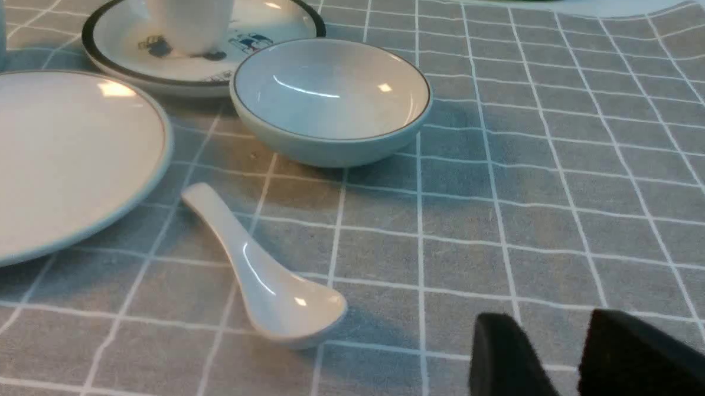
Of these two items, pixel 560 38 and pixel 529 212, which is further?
pixel 560 38

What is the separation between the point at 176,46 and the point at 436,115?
0.688 ft

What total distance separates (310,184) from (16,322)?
6.59 inches

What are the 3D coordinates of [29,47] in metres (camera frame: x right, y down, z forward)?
(-0.261, -0.122, 0.440)

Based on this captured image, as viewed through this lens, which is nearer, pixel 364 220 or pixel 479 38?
pixel 364 220

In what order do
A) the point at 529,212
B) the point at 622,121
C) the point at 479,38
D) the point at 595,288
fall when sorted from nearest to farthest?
1. the point at 595,288
2. the point at 529,212
3. the point at 622,121
4. the point at 479,38

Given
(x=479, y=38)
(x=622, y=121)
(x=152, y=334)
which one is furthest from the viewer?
(x=479, y=38)

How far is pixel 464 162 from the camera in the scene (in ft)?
1.183

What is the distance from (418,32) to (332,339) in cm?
35.1

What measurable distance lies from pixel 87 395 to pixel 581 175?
0.310m

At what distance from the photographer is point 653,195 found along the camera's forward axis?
345 millimetres

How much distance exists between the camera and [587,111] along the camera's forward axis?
1.377 feet

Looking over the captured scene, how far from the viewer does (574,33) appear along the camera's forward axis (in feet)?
1.737

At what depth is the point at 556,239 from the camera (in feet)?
1.012

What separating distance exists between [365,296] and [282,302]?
0.045m

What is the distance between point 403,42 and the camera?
49.3 centimetres

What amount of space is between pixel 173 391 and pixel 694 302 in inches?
10.28

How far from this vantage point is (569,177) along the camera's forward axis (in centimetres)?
35.4

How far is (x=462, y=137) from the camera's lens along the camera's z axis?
383 mm

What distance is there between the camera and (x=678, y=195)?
1.138ft

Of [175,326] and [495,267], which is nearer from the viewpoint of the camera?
[175,326]

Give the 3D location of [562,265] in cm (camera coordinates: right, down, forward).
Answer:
(11.5, 3.7, 29.3)

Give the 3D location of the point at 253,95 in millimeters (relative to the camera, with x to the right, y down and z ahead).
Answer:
(-64, -66, 348)
